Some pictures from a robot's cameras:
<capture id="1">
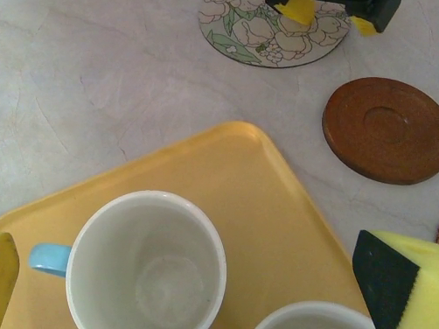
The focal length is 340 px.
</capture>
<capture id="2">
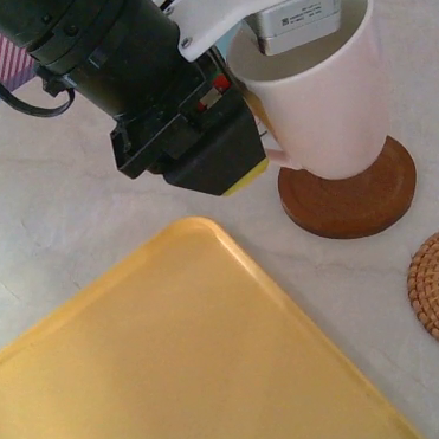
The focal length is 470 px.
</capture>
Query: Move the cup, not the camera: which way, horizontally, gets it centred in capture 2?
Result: left
